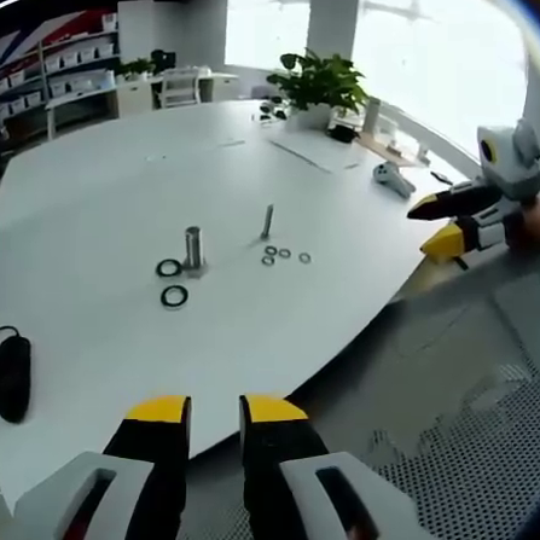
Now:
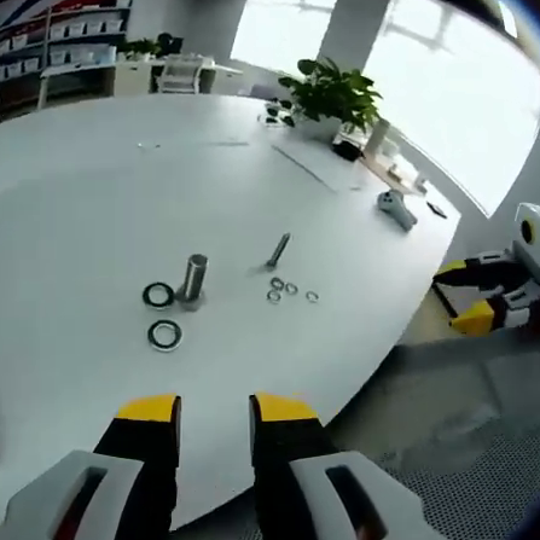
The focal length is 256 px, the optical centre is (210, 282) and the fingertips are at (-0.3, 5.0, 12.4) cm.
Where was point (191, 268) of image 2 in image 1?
[189, 239]
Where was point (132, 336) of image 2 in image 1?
[147, 301]
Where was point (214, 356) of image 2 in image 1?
[216, 311]
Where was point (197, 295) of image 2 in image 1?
[199, 263]
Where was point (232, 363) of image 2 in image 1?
[233, 315]
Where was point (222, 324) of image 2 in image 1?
[223, 285]
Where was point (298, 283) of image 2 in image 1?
[291, 248]
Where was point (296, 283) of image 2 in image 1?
[289, 248]
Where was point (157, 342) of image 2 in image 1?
[168, 302]
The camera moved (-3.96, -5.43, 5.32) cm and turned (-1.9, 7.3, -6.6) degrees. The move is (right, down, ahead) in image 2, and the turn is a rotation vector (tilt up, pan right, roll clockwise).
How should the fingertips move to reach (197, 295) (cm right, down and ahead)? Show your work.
Match in image 1: (199, 263)
Lens distortion: small
Corrected for the turn = (199, 263) rotated by (1.9, -7.3, 6.6) degrees = (169, 251)
Parallax in y = 251 - 295 = -44 px
Pixels from centre = 251 - 282 = -31 px
Depth = (focal length * move down - pixels from centre * move ahead) / parallax = (256 * (-5.43) - (-31) * 5.32) / (-44) = (-1390.08 - (-164.92)) / (-44) = -1225.16 / (-44) = 27.8 cm
Right of the camera = (x - centre x) * depth / focal length = (197 - 210) * 27.8 / 256 = -1.4 cm
Down from the camera = (y - centre y) * depth / focal length = (295 - 282) * 27.8 / 256 = 1.4 cm
Offset = (right, down, depth) - fingertips = (-1.4, 1.4, 27.8) - (-0.3, 5.0, 12.4) = (-1.1, -3.6, 15.4) cm
If I closed now, would that point be between the fingertips? no
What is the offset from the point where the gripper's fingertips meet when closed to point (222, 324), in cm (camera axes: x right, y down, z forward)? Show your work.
Match in image 1: (223, 285)
Lens distortion: small
Corrected for the turn = (223, 285) rotated by (1.9, -7.3, 6.6) degrees = (190, 276)
Parallax in y = 276 - 324 = -48 px
Pixels from centre = 276 - 282 = -6 px
Depth = (focal length * move down - pixels from centre * move ahead) / parallax = (256 * (-5.43) - (-6) * 5.32) / (-48) = (-1390.08 - (-31.92)) / (-48) = -1358.16 / (-48) = 28.3 cm
Right of the camera = (x - centre x) * depth / focal length = (222 - 210) * 28.3 / 256 = 1.3 cm
Down from the camera = (y - centre y) * depth / focal length = (324 - 282) * 28.3 / 256 = 4.6 cm
Offset = (right, down, depth) - fingertips = (1.3, 4.6, 28.3) - (-0.3, 5.0, 12.4) = (1.6, -0.4, 15.9) cm
If I closed now, would that point be between the fingertips? no
